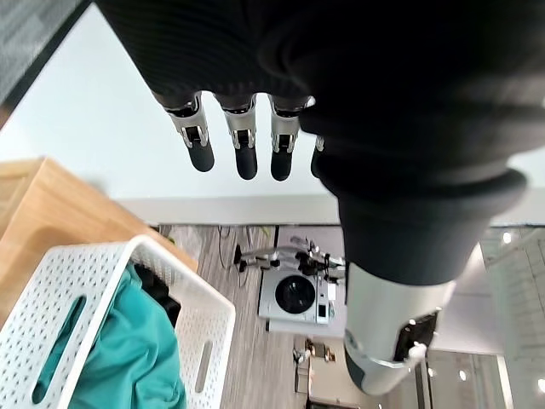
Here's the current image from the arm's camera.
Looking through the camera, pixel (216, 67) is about 71 millimetres away.
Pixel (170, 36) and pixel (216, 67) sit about 12 millimetres from each other.
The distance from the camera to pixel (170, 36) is 64 millimetres.
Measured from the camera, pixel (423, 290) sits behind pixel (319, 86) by 23 millimetres.
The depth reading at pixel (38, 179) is 312 millimetres.
